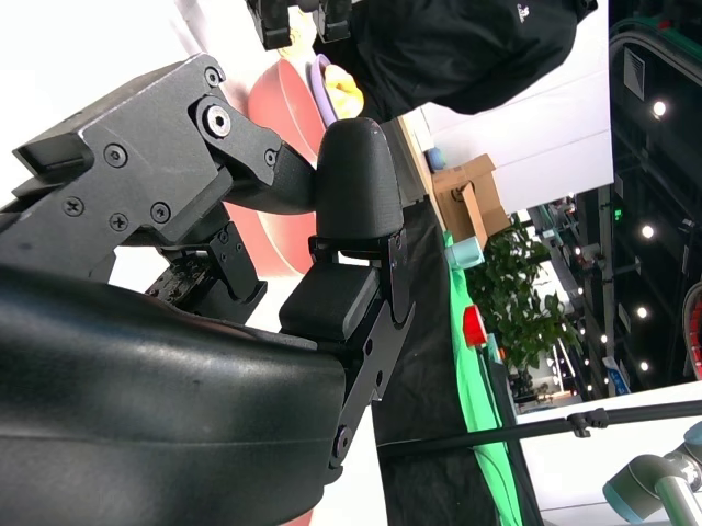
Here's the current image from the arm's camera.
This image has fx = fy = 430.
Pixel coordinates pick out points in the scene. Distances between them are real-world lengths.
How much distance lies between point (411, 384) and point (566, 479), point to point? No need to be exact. Estimated: 1.1 m.
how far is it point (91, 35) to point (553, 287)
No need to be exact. They're about 4.3 m apart.
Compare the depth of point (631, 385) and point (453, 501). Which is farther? The farther one is point (631, 385).
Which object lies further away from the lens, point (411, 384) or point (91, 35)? Point (411, 384) lies farther out.
